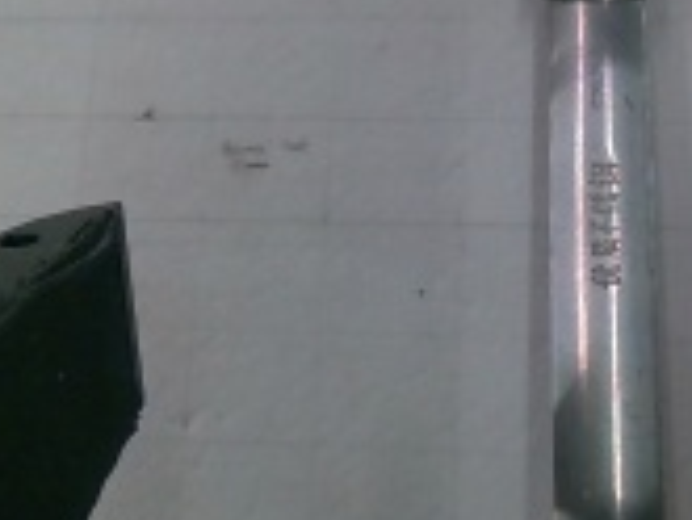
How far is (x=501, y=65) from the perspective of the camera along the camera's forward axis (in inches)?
6.54

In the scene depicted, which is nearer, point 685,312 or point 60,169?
point 685,312

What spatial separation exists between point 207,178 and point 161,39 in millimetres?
30

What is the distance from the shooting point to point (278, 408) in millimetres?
165

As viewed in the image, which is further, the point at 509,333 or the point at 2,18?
the point at 2,18

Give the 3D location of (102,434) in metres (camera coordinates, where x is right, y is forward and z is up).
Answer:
(-0.024, 0.095, -0.017)

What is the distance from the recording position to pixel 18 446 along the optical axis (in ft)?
0.263

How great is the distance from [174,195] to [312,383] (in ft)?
0.144

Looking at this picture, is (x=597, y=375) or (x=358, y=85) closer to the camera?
(x=597, y=375)

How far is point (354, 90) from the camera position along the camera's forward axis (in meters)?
0.171

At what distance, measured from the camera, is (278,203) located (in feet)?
0.558

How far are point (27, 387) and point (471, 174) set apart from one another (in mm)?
100

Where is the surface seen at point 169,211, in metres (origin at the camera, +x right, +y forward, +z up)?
(-0.032, 0.174, 0.009)

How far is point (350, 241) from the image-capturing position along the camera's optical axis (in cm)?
16.7

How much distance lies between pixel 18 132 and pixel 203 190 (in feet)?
0.128

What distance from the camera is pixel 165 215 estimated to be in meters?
0.174

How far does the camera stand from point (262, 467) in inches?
6.45

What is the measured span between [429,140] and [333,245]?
1.03 inches

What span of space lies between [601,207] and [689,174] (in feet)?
0.062

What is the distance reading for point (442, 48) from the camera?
169 millimetres

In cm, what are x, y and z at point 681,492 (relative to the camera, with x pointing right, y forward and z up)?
(5.6, 15.0, -3.9)
